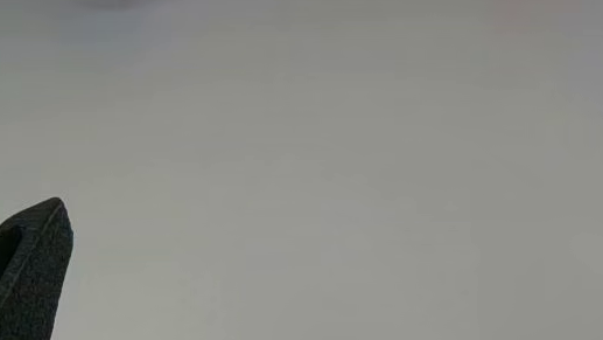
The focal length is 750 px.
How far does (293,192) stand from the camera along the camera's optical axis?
0.341 metres

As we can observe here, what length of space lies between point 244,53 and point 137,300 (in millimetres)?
208

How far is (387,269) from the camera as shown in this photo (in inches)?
11.77

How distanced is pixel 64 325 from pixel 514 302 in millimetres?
170

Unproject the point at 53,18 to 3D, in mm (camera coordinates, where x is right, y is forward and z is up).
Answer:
(-161, 501, 97)

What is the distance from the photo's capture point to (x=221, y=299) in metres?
0.287

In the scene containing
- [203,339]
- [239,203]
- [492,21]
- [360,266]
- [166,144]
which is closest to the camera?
[203,339]

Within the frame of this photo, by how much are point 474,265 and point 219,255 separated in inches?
4.06

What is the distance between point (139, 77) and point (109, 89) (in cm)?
2.0

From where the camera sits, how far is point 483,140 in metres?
0.373

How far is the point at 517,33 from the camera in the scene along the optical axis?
1.546 ft

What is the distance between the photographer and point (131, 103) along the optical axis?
40.8cm

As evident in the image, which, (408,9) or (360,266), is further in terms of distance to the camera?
(408,9)

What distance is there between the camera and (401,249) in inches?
12.13

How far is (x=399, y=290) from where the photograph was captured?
28.9cm

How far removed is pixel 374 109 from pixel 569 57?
5.13 inches

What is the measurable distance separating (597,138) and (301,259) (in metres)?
0.170

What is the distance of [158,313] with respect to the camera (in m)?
0.282

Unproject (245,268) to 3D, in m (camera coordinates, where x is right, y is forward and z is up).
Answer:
(-0.022, 0.302, -0.040)

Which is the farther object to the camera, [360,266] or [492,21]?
[492,21]

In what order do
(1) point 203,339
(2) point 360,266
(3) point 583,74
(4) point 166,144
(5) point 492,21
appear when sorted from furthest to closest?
(5) point 492,21 → (3) point 583,74 → (4) point 166,144 → (2) point 360,266 → (1) point 203,339

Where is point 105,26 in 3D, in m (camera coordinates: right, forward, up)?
(-0.124, 0.490, 0.090)
